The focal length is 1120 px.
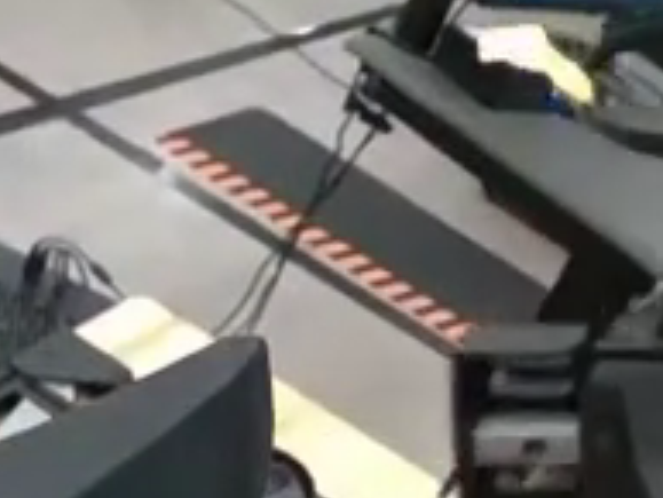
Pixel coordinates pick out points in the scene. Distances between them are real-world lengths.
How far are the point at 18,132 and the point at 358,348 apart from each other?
0.966 m

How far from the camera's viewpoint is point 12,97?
2888 mm

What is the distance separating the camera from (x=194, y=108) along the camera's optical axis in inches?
125.32

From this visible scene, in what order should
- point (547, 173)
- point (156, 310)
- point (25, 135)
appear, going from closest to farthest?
point (156, 310), point (547, 173), point (25, 135)

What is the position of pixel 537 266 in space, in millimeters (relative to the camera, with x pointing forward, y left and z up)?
(3107, -584, -49)

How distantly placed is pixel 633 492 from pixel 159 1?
11.778 feet

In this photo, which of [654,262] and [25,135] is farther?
[25,135]

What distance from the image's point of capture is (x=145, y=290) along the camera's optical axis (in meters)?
2.436

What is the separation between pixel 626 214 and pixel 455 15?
1.012 ft

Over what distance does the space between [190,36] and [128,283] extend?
134.8 centimetres

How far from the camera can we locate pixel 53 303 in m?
1.325

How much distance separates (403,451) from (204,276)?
61.7cm

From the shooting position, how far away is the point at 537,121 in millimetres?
1212

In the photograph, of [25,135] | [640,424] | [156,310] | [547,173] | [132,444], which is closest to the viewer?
[132,444]

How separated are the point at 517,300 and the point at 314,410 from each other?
2.081 meters

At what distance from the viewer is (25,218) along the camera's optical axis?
8.219 feet

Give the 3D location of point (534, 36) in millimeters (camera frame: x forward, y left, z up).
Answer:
(1282, -238, 250)

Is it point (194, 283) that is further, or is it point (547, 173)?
point (194, 283)

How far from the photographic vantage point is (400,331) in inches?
103.81

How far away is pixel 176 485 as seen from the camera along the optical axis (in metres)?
0.090

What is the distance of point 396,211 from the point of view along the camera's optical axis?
3.105 metres

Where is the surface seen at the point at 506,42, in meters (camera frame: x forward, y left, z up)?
(1.226, -0.196, 0.230)

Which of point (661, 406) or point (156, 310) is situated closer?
point (661, 406)
